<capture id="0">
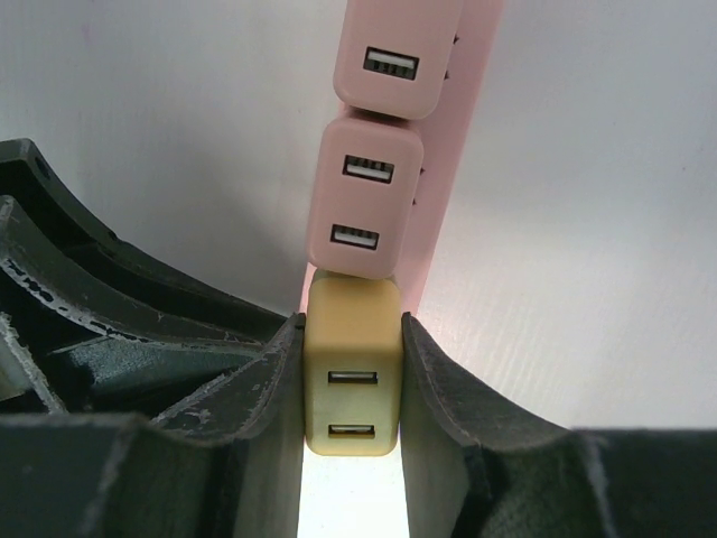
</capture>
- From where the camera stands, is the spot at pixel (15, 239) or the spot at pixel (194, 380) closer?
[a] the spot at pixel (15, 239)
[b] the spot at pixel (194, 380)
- a
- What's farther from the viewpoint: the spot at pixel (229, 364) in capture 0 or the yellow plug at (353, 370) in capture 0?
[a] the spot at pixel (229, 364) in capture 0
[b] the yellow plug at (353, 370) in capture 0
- a
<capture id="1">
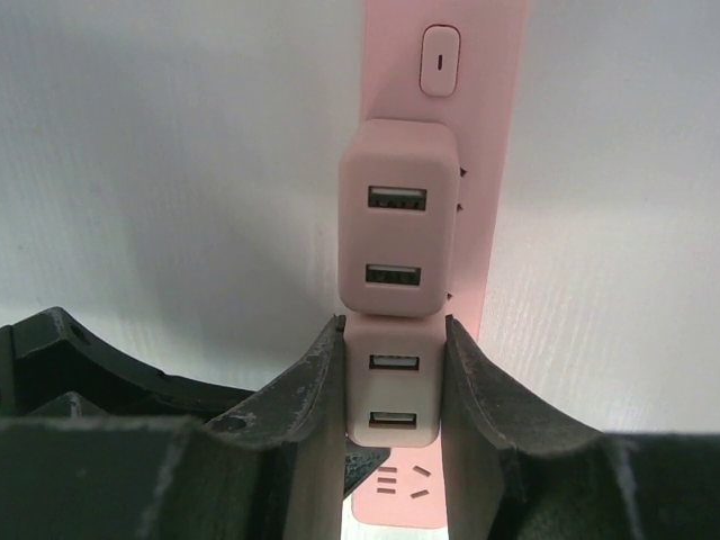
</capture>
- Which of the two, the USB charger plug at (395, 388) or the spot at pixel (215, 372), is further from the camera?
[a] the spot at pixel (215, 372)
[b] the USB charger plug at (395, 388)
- a
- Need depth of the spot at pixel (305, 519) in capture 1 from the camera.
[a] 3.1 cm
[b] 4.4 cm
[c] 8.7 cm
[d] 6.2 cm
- d
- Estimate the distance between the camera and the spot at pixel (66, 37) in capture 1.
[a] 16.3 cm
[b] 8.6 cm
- a
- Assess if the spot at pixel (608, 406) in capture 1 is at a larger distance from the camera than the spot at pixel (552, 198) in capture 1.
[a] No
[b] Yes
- b
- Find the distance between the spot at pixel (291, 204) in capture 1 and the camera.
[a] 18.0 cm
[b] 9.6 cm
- a
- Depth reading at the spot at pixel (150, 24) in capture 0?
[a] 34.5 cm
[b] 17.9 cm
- b
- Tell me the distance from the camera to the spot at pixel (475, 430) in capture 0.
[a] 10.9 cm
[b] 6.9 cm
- b
